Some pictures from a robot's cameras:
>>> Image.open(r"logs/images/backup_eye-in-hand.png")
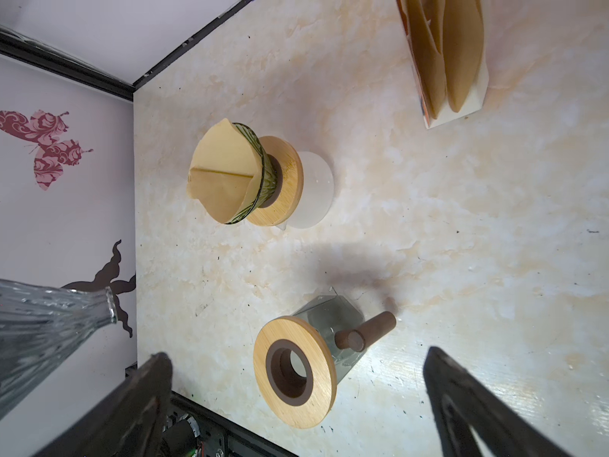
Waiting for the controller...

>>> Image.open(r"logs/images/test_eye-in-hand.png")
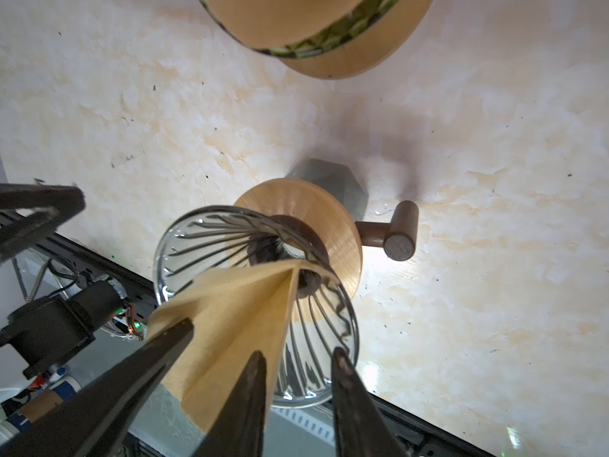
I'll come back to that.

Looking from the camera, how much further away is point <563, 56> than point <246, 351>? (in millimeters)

55 mm.

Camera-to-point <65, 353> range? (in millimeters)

324 mm.

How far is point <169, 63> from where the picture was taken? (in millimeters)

261 mm.

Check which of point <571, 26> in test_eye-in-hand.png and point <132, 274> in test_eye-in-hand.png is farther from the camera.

Point <132, 274> in test_eye-in-hand.png.

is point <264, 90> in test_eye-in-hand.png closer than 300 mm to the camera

Yes.

